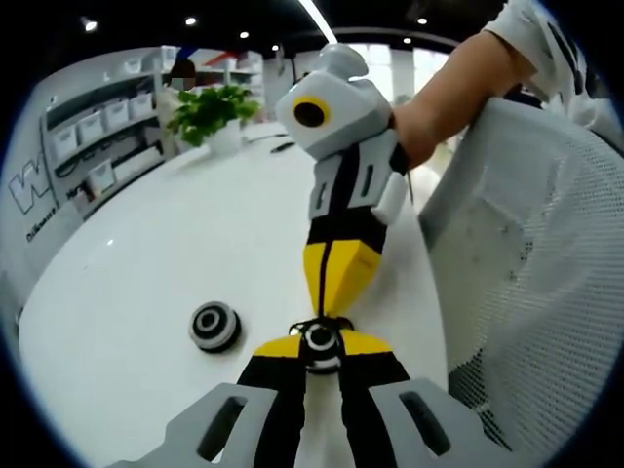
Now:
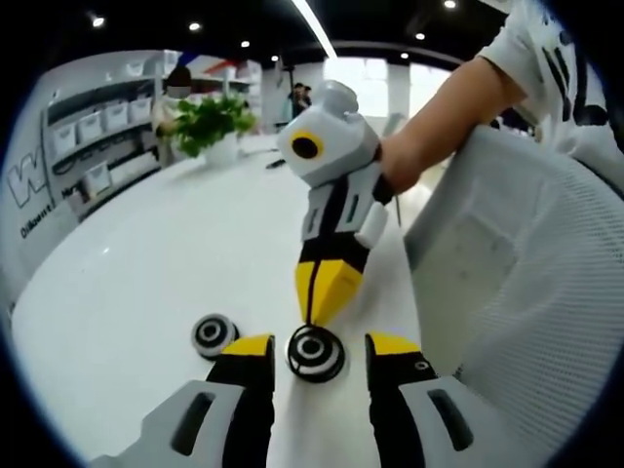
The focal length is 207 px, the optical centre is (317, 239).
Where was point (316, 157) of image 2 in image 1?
[322, 125]
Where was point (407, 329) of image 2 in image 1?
[427, 316]
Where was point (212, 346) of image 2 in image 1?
[210, 337]
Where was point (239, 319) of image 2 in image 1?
[241, 306]
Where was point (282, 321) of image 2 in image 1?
[290, 309]
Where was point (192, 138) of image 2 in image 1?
[194, 127]
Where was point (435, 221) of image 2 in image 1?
[451, 200]
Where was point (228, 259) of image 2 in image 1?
[232, 245]
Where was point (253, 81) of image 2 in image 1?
[254, 71]
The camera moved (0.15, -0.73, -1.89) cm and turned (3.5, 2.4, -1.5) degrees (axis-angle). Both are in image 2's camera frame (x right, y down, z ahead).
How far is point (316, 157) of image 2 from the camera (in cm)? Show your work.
Match in image 1: (322, 125)
Lens distortion: too large to triangulate
Depth by eye ~ 16.2 cm
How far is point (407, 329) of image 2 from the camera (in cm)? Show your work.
Match in image 1: (427, 316)
Lens distortion: too large to triangulate
Depth by eye ~ 16.3 cm
